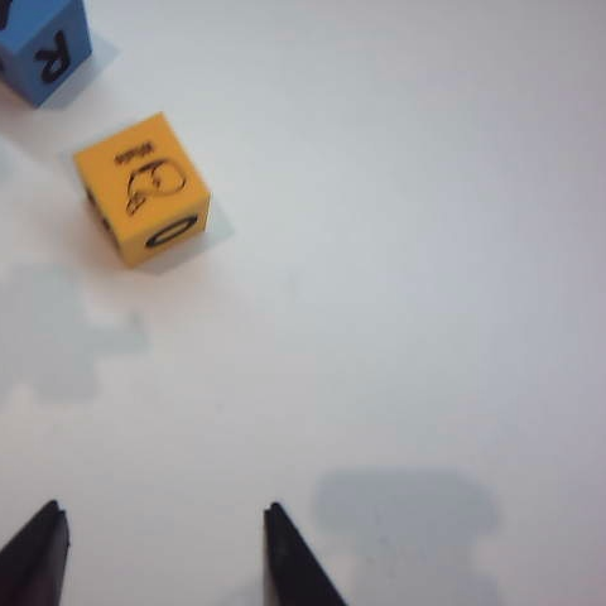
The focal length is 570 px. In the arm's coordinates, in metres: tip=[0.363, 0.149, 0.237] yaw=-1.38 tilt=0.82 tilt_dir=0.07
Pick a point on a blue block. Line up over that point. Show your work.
Blue block: at (27, 43)
Going straight down, the gripper lands at: (155, 477)
Error right in the picture: about -0.075 m
Error up in the picture: about 0.210 m
Picture right, in the arm's axes = (cos(yaw), sin(yaw)) = (cos(-1.38), sin(-1.38)) = (0.190, -0.982)
Picture up, in the arm's axes = (-sin(yaw), cos(yaw)) = (0.982, 0.190)
Move = error right * picture right + error up * picture up = -0.075 * (0.190, -0.982) + 0.210 * (0.982, 0.190) = (0.192, 0.114) m
Target = tip + move = (0.363, 0.149) + (0.192, 0.114) = (0.555, 0.263) m
Distance to move = sqrt(0.192^2 + 0.114^2) = 0.223 m
Lined up to begin with (within 0.02 m)? 0.223 >= 0.02, so no
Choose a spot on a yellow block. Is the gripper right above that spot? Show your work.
Yellow block: at (142, 190)
Going straight down, the gripper lands at: (155, 477)
Error right in the picture: about -0.014 m
Error up in the picture: about 0.134 m
Picture right, in the arm's axes = (cos(yaw), sin(yaw)) = (cos(-1.38), sin(-1.38)) = (0.190, -0.982)
Picture up, in the arm's axes = (-sin(yaw), cos(yaw)) = (0.982, 0.190)
Move = error right * picture right + error up * picture up = -0.014 * (0.190, -0.982) + 0.134 * (0.982, 0.190) = (0.129, 0.039) m
Target = tip + move = (0.363, 0.149) + (0.129, 0.039) = (0.492, 0.188) m
Distance to move = sqrt(0.129^2 + 0.039^2) = 0.135 m
Lined up (within 0.02 m)? 0.135 >= 0.02, so no
